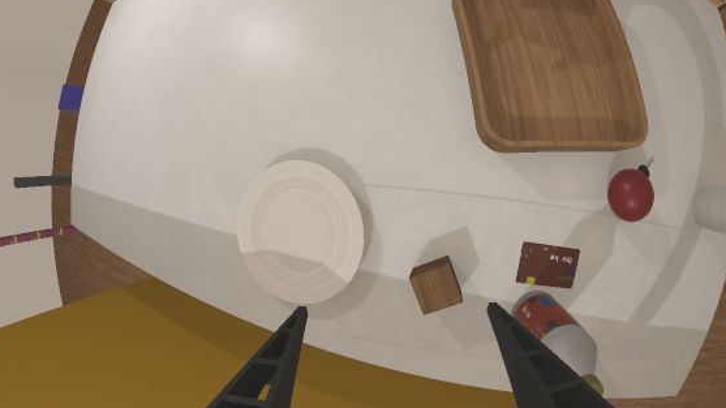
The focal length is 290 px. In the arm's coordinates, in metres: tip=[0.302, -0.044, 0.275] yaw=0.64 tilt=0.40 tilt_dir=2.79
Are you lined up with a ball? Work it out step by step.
Ball: at (630, 194)
Going straight down, the gripper lands at: (427, 234)
Offset right in the image ≈ 0.247 m
Offset up in the image ≈ 0.058 m
Image right, in the arm's axes = (cos(yaw), sin(yaw)) = (cos(0.64), sin(0.64)) = (0.802, 0.597)
Image up, in the arm's axes = (-sin(yaw), cos(yaw)) = (-0.597, 0.802)
Move = offset right · image right + offset up · image up = 0.247 · (0.802, 0.597) + 0.058 · (-0.597, 0.802) = (0.163, 0.194) m
Goal = tip + move = (0.302, -0.044) + (0.163, 0.194) = (0.465, 0.150) m
Length of the move = √(0.163² + 0.194²) = 0.253 m
Lined up (within 0.02 m)? 0.253 ≥ 0.02, so no
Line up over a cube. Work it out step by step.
Cube: at (435, 286)
Going straight down, the gripper lands at: (427, 234)
Offset right in the image ≈ 0.013 m
Offset up in the image ≈ -0.051 m
Image right, in the arm's axes = (cos(yaw), sin(yaw)) = (cos(0.64), sin(0.64)) = (0.802, 0.597)
Image up, in the arm's axes = (-sin(yaw), cos(yaw)) = (-0.597, 0.802)
Move = offset right · image right + offset up · image up = 0.013 · (0.802, 0.597) + (-0.051) · (-0.597, 0.802) = (0.041, -0.033) m
Goal = tip + move = (0.302, -0.044) + (0.041, -0.033) = (0.343, -0.077) m
Length of the move = √(0.041² + (-0.033)²) = 0.053 m
Already lined up (within 0.02 m)? 0.053 ≥ 0.02, so no
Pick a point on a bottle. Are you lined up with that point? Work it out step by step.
Bottle: at (559, 333)
Going straight down, the gripper lands at: (427, 234)
Offset right in the image ≈ 0.137 m
Offset up in the image ≈ -0.074 m
Image right, in the arm's axes = (cos(yaw), sin(yaw)) = (cos(0.64), sin(0.64)) = (0.802, 0.597)
Image up, in the arm's axes = (-sin(yaw), cos(yaw)) = (-0.597, 0.802)
Move = offset right · image right + offset up · image up = 0.137 · (0.802, 0.597) + (-0.074) · (-0.597, 0.802) = (0.154, 0.022) m
Goal = tip + move = (0.302, -0.044) + (0.154, 0.022) = (0.456, -0.022) m
Length of the move = √(0.154² + 0.022²) = 0.156 m
Lined up (within 0.02 m)? 0.156 ≥ 0.02, so no
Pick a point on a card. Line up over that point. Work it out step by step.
Card: at (548, 265)
Going straight down, the gripper lands at: (427, 234)
Offset right in the image ≈ 0.161 m
Offset up in the image ≈ -0.036 m
Image right, in the arm's axes = (cos(yaw), sin(yaw)) = (cos(0.64), sin(0.64)) = (0.802, 0.597)
Image up, in the arm's axes = (-sin(yaw), cos(yaw)) = (-0.597, 0.802)
Move = offset right · image right + offset up · image up = 0.161 · (0.802, 0.597) + (-0.036) · (-0.597, 0.802) = (0.151, 0.067) m
Goal = tip + move = (0.302, -0.044) + (0.151, 0.067) = (0.453, 0.023) m
Length of the move = √(0.151² + 0.067²) = 0.165 m
Already lined up (within 0.02 m)? 0.165 ≥ 0.02, so no
